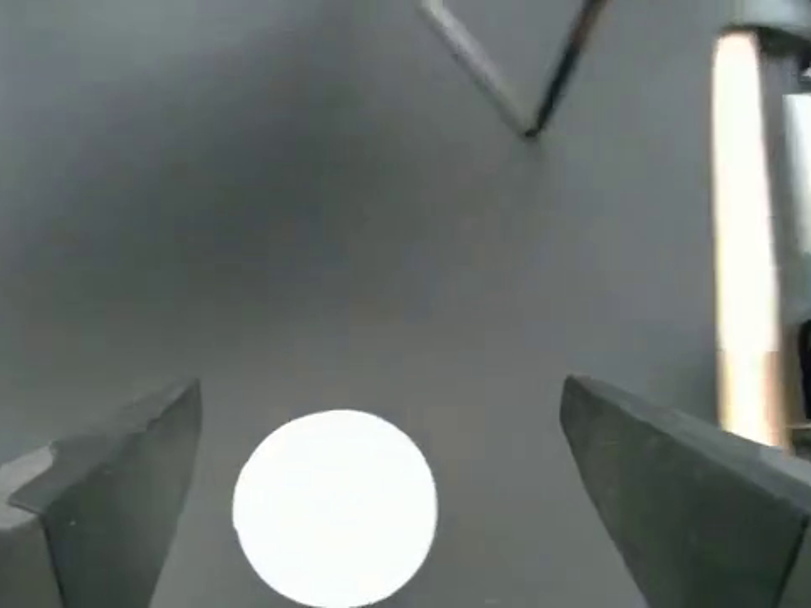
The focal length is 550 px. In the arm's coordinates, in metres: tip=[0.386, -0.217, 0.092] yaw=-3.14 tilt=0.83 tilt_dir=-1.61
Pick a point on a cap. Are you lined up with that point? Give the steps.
Cap: at (335, 509)
Spot straight below the gripper: (364, 441)
Offset right in the picture: about -0.008 m
Offset up in the picture: about -0.016 m
Picture right, in the arm's axes = (cos(yaw), sin(yaw)) = (cos(-3.14), sin(-3.14)) = (-1.000, -0.002)
Picture up, in the arm's axes = (-sin(yaw), cos(yaw)) = (0.002, -1.000)
Move = offset right * picture right + offset up * picture up = -0.008 * (-1.000, -0.002) + (-0.016) * (0.002, -1.000) = (0.008, 0.016) m
Target = tip + move = (0.386, -0.217) + (0.008, 0.016) = (0.394, -0.201) m
Distance to move = sqrt(0.008^2 + 0.016^2) = 0.018 m
Lined up (within 0.02 m)? 0.018 < 0.02, so yes
